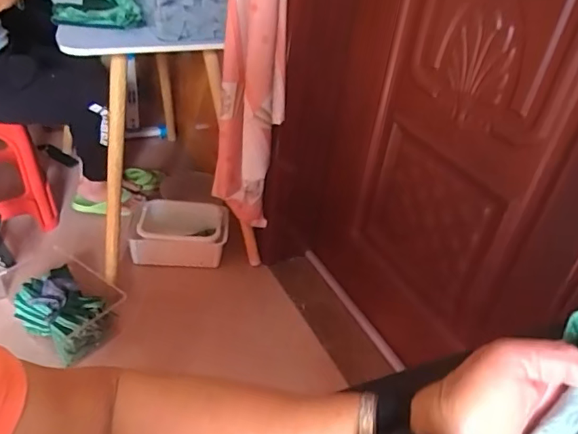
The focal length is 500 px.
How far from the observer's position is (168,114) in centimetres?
221.1

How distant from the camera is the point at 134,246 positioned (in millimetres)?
1533

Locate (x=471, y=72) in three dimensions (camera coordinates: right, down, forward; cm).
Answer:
(36.6, -28.9, 99.9)

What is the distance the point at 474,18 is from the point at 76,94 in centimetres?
105.5

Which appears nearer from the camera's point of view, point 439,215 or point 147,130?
point 439,215

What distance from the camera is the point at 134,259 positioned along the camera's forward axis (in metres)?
1.576

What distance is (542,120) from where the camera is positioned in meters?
0.890

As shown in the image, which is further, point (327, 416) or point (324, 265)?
point (324, 265)

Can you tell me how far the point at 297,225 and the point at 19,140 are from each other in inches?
35.37

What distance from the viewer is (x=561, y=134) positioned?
856mm

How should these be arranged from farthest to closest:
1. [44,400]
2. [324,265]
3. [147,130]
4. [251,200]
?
[147,130]
[324,265]
[251,200]
[44,400]

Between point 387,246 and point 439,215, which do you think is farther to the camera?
point 387,246

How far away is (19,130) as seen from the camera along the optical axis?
1403 millimetres

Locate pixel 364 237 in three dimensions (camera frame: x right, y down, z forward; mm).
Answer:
(221, 61, 1472)

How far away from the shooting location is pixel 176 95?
210.9 cm

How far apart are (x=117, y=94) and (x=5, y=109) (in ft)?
1.252

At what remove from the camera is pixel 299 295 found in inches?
68.24

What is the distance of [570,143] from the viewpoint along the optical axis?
0.833 m

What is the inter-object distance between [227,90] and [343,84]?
676mm

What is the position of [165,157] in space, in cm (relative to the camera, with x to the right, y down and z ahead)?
(-57.5, -27.9, 232.3)

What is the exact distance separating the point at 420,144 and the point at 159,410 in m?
0.990

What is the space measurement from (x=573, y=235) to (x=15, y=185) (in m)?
1.933

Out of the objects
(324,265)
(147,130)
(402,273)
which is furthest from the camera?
(147,130)
